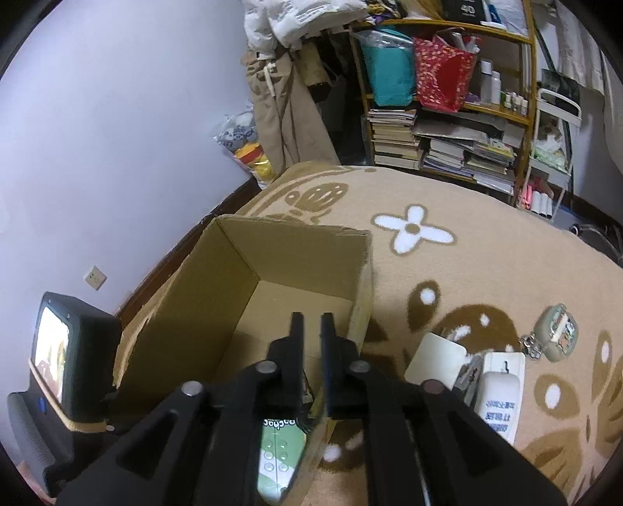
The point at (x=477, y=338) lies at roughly 7 inches from the camera.
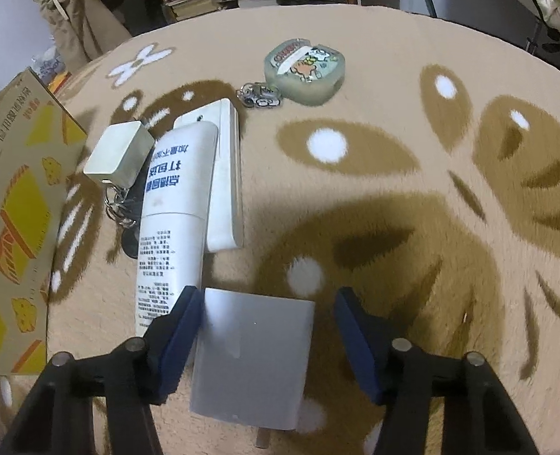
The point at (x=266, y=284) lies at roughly 5 inches from the camera.
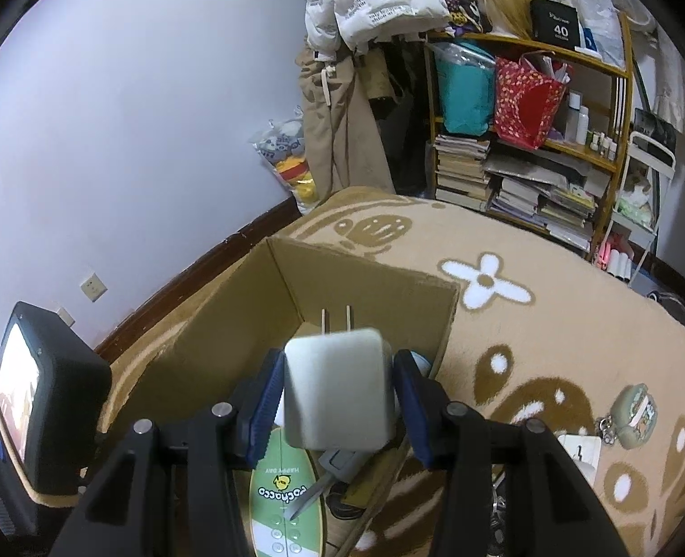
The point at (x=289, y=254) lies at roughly 8 inches from the camera.
